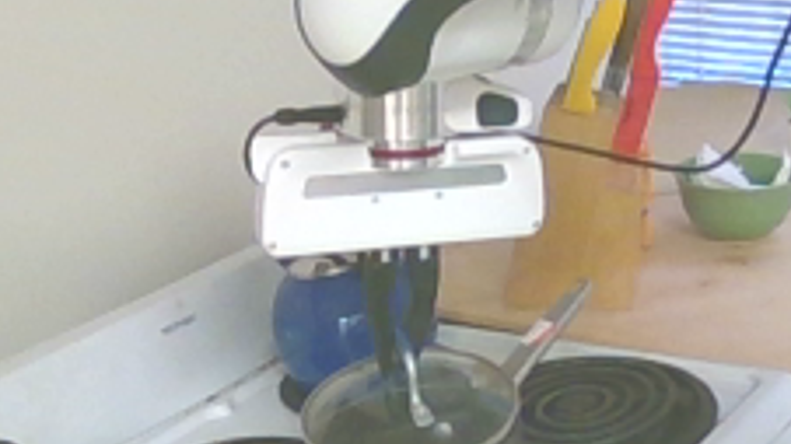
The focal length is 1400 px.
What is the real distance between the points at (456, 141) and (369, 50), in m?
0.182
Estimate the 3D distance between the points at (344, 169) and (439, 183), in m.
0.067
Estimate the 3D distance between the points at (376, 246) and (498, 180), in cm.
9.6
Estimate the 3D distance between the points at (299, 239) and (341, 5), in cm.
21.0
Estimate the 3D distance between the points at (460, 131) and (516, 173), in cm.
6.0
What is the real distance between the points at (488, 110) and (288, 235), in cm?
15.6
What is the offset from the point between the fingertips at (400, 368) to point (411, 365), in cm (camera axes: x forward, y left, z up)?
-1.1, -0.8, 0.2
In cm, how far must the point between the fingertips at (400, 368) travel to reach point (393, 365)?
1.6
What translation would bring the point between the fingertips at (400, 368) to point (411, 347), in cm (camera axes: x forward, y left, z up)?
-1.6, -0.8, 1.5
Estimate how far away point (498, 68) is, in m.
0.830
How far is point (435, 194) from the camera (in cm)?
94.9
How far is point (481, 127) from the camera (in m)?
0.925
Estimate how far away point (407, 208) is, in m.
0.947
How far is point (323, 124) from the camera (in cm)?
92.4
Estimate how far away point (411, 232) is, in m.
0.953
